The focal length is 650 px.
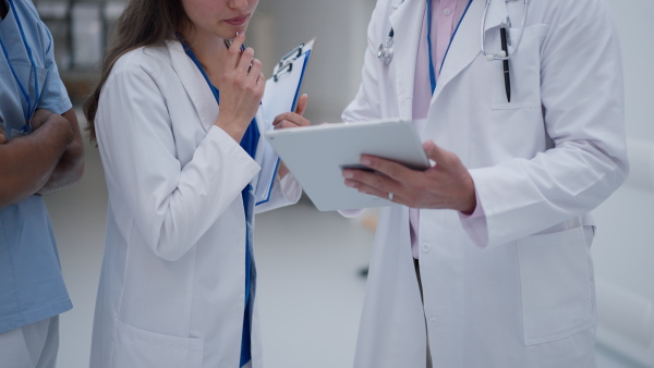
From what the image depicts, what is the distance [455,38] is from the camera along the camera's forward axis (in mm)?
1332

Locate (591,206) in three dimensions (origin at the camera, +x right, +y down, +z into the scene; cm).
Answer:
(50, 4, 123)

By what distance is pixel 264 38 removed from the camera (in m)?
2.98

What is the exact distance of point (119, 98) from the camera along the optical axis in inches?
48.2

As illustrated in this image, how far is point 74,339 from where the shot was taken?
2.61 meters

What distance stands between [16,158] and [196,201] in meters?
0.32

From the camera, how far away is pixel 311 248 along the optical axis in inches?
122

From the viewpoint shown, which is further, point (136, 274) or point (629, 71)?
point (629, 71)

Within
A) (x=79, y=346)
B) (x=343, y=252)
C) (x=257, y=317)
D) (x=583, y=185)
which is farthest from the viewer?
(x=343, y=252)

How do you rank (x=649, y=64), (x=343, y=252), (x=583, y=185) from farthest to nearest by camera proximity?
(x=343, y=252) → (x=649, y=64) → (x=583, y=185)

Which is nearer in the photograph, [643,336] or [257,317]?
[257,317]

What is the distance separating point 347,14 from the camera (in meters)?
3.09

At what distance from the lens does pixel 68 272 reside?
8.82 feet

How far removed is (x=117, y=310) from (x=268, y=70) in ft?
6.22

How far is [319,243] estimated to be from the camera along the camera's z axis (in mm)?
3119

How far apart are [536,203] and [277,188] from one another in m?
0.65

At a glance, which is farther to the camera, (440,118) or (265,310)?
(265,310)

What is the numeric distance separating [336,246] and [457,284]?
1.85 m

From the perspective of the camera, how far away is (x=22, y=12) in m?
1.38

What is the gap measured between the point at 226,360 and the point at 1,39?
2.55ft

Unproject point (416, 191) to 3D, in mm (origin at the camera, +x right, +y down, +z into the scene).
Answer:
(152, 12, 1095)

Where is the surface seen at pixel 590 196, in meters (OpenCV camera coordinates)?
(0.49, 0.02, 1.21)

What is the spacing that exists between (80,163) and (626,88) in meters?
1.85
